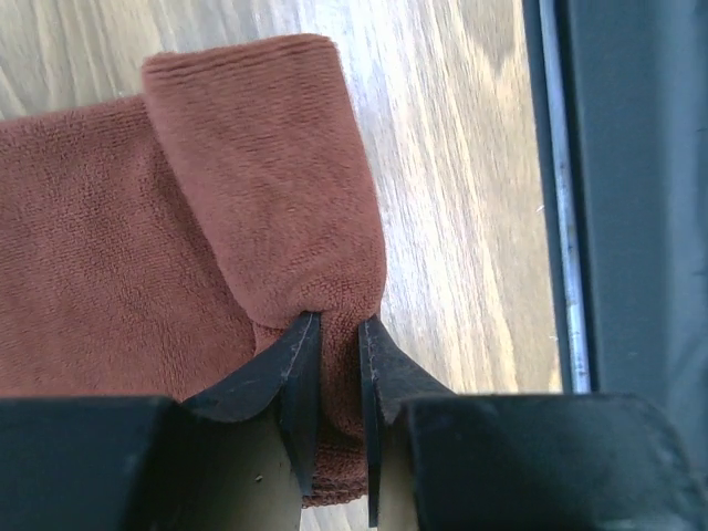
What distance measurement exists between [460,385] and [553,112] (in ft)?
0.421

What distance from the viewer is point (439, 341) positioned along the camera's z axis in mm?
192

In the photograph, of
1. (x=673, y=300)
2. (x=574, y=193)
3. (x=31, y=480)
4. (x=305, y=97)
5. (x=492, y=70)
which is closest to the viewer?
(x=31, y=480)

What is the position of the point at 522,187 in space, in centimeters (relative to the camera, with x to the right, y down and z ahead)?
(7.3, -3.7, 19.0)

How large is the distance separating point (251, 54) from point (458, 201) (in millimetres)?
100

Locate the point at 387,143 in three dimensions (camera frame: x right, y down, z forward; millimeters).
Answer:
(12, -51, 172)

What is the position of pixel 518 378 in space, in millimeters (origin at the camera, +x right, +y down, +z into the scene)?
(77, 51, 206)

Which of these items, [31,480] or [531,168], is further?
[531,168]

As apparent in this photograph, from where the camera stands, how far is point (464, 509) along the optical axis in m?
0.029

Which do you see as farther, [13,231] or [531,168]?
[531,168]

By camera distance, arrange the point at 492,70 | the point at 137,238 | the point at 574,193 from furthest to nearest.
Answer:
the point at 574,193
the point at 492,70
the point at 137,238

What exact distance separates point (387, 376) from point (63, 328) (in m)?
0.125

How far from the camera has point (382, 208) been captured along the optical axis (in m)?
0.176

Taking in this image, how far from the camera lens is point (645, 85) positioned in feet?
0.638

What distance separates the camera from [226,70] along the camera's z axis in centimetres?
12.4

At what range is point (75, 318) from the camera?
150mm

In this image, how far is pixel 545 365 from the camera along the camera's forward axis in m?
0.209

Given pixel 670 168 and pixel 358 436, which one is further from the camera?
pixel 670 168

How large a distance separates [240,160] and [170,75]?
0.097 ft

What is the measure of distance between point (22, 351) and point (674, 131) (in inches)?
11.28

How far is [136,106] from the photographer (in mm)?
141

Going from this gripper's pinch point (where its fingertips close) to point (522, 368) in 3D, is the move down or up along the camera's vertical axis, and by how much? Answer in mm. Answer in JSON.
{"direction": "down", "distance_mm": 30}

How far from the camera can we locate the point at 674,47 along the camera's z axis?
19.4cm

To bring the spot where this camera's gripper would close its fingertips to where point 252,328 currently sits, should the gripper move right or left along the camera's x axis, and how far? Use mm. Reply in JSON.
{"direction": "left", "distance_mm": 32}

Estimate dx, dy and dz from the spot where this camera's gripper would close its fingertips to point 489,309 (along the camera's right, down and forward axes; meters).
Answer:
(0.066, 0.001, 0.046)

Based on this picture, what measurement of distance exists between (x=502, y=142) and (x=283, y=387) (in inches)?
5.85

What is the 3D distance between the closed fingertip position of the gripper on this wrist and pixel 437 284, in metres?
0.057
